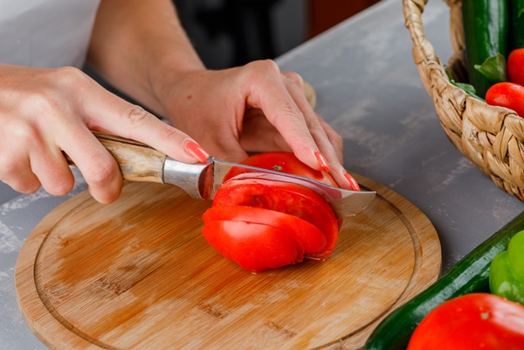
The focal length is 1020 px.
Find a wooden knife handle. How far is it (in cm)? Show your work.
Location: (133, 158)
Edge pixels: (64, 154), (162, 171)
Apparent span = sqrt((162 - 64)^2 + (171 - 154)^2) = 99 px
Physical span ≈ 6.4 cm
Distance = focal length * physical span / apparent span = 1020 * 6.4 / 99 = 65.9 cm
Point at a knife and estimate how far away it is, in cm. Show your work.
Location: (214, 174)
Edge pixels: (67, 156), (371, 200)
Apparent span = sqrt((371 - 67)^2 + (200 - 156)^2) = 307 px
Physical span ≈ 19.6 cm
Distance = focal length * physical span / apparent span = 1020 * 19.6 / 307 = 65.1 cm
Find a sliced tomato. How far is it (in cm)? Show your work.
Location: (283, 204)
Edge pixels: (224, 183), (338, 225)
Apparent span = sqrt((338 - 224)^2 + (225 - 183)^2) = 121 px
Physical span ≈ 7.6 cm
Distance = focal length * physical span / apparent span = 1020 * 7.6 / 121 = 64.1 cm
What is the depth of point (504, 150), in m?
0.641
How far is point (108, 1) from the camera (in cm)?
90.1
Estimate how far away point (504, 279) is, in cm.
53.9
